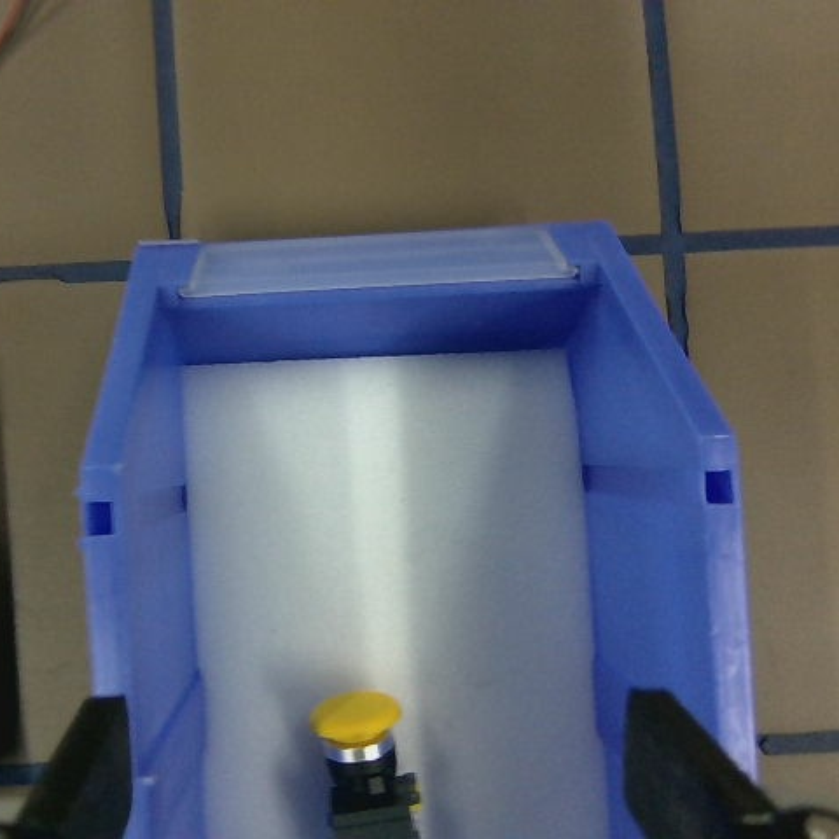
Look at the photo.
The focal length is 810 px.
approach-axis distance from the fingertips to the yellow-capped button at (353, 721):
0.17m
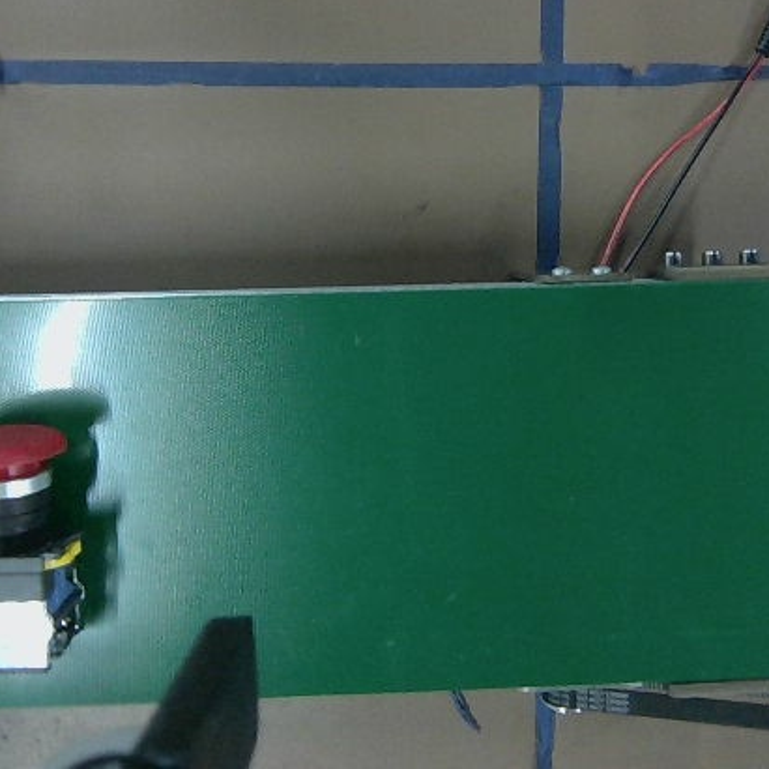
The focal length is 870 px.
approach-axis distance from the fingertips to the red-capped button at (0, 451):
0.13m
